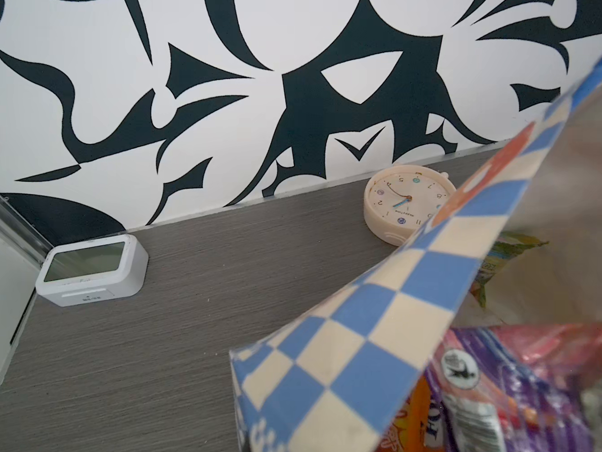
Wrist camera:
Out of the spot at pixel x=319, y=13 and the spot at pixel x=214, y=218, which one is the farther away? the spot at pixel x=214, y=218
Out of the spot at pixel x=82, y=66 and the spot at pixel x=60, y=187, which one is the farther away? the spot at pixel x=60, y=187
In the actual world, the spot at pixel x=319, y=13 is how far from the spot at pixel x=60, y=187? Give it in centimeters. 45.9 cm
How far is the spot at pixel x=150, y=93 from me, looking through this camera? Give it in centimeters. 40.0 cm
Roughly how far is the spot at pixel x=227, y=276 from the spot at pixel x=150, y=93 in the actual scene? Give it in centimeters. 26.0 cm
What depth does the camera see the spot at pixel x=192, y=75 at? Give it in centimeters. 39.9 cm
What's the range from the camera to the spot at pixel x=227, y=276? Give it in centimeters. 42.6 cm
